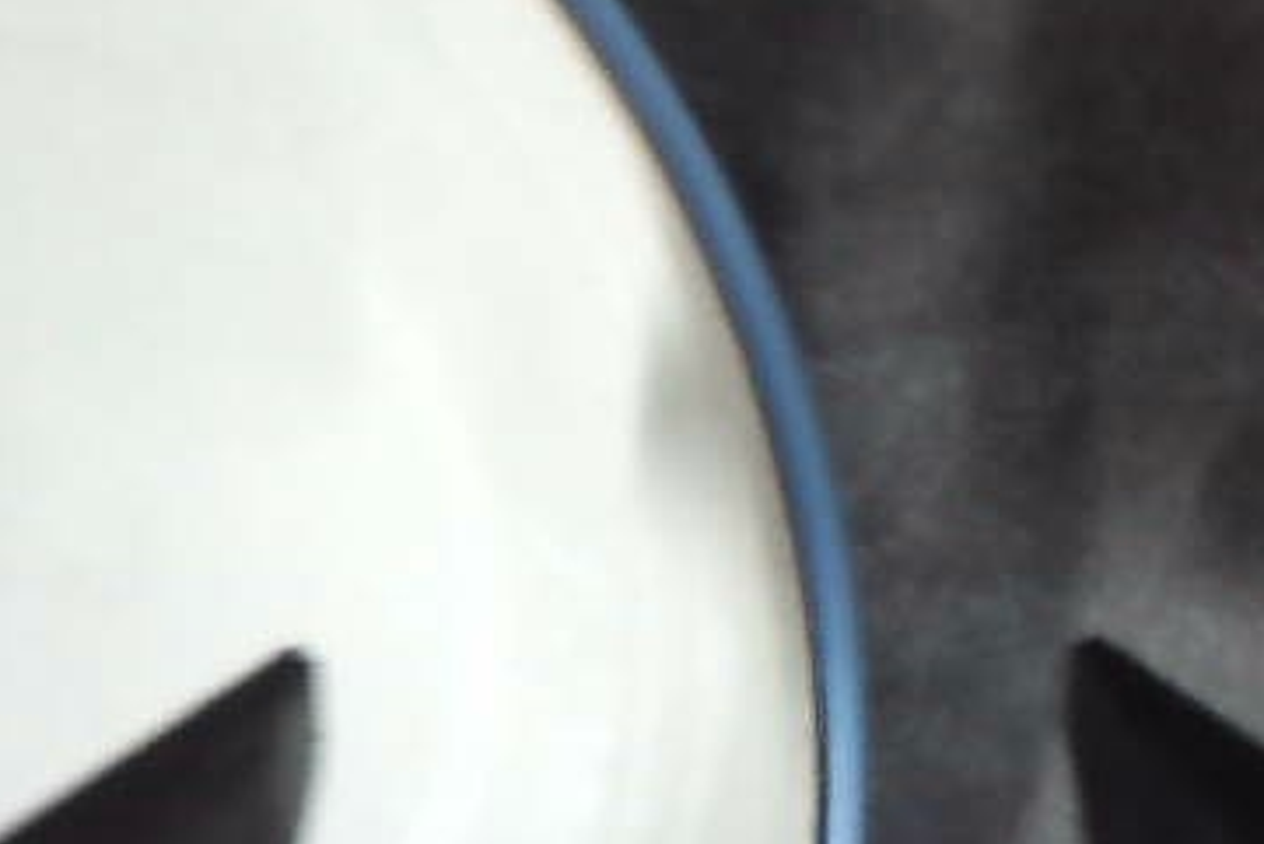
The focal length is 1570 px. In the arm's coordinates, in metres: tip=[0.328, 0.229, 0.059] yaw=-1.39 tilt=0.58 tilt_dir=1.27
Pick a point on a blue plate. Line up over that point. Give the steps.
Blue plate: pixel (775, 400)
Where the gripper would land: (773, 652)
Error right in the picture ≈ 0.000 m
Error up in the picture ≈ 0.022 m
Picture right, in the arm's axes = (cos(yaw), sin(yaw)) = (cos(-1.39), sin(-1.39)) = (0.180, -0.984)
Picture up, in the arm's axes = (-sin(yaw), cos(yaw)) = (0.984, 0.180)
Move = error right · picture right + error up · picture up = 0.000 · (0.180, -0.984) + 0.022 · (0.984, 0.180) = (0.022, 0.004) m
Goal = tip + move = (0.328, 0.229) + (0.022, 0.004) = (0.350, 0.233) m
Distance to move = √(0.022² + 0.004²) = 0.022 m
Lined up before the move (within 0.02 m)? 0.022 ≥ 0.02, so no
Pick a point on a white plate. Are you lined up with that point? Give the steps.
White plate: pixel (71, 285)
Where the gripper would land: (773, 652)
Error right in the picture ≈ -0.085 m
Error up in the picture ≈ 0.027 m
Picture right, in the arm's axes = (cos(yaw), sin(yaw)) = (cos(-1.39), sin(-1.39)) = (0.180, -0.984)
Picture up, in the arm's axes = (-sin(yaw), cos(yaw)) = (0.984, 0.180)
Move = error right · picture right + error up · picture up = -0.085 · (0.180, -0.984) + 0.027 · (0.984, 0.180) = (0.011, 0.089) m
Goal = tip + move = (0.328, 0.229) + (0.011, 0.089) = (0.339, 0.318) m
Distance to move = √(0.011² + 0.089²) = 0.090 m
Lined up (within 0.02 m)? 0.090 ≥ 0.02, so no
